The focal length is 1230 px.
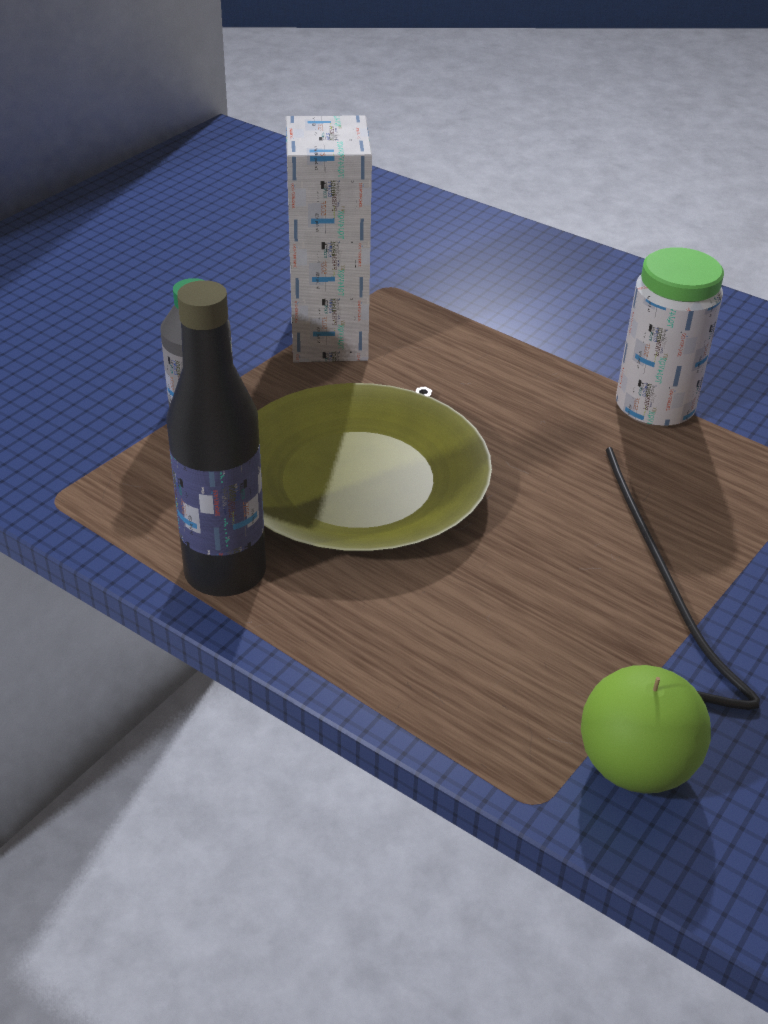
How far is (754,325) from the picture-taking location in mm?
1171

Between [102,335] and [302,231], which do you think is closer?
[302,231]

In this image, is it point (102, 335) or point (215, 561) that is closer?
point (215, 561)

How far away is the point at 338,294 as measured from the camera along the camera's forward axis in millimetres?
1062

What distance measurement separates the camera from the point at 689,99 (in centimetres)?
379.8

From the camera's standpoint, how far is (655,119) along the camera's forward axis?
3.679m

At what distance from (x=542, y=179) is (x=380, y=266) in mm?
2267

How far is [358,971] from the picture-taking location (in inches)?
63.64

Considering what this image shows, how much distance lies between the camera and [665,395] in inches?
40.07

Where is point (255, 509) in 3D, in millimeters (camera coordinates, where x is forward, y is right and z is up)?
(848, -88, 2)

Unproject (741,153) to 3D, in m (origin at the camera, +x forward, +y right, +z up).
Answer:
(3.516, 1.018, 1.021)

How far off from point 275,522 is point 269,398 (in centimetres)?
18.3

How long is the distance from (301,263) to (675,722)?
0.520 metres

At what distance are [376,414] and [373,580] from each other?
18.8 cm

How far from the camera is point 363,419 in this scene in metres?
1.030

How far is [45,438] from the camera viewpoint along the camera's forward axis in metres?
1.014

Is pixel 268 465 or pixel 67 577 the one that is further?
pixel 268 465
